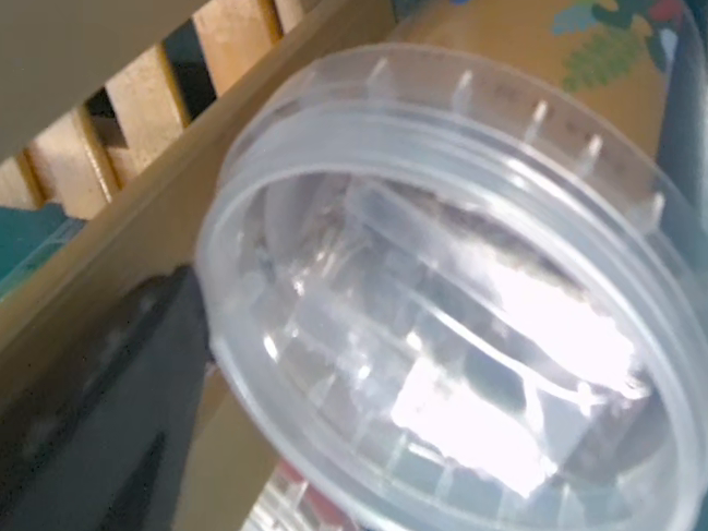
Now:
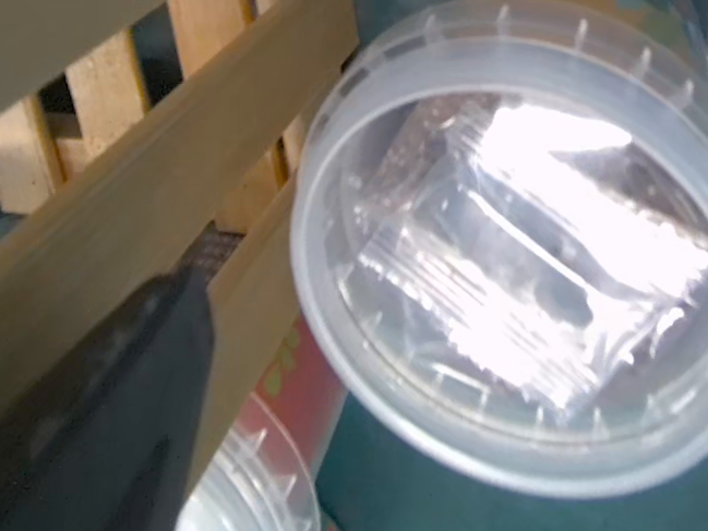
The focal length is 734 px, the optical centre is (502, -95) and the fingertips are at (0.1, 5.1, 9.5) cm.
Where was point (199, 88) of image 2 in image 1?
[230, 107]
